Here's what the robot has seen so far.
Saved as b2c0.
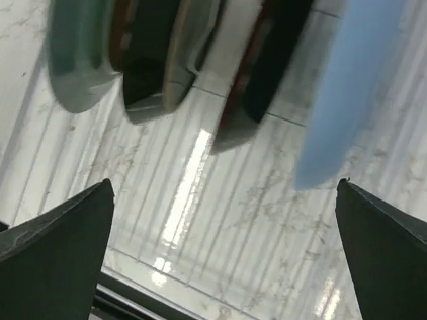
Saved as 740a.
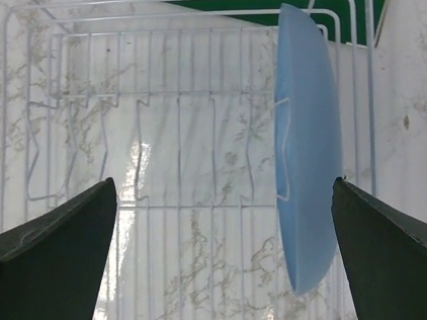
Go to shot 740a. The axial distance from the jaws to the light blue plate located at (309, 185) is 31mm.
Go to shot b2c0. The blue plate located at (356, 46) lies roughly 107mm from the fingertips.
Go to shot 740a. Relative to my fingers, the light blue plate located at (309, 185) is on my right.
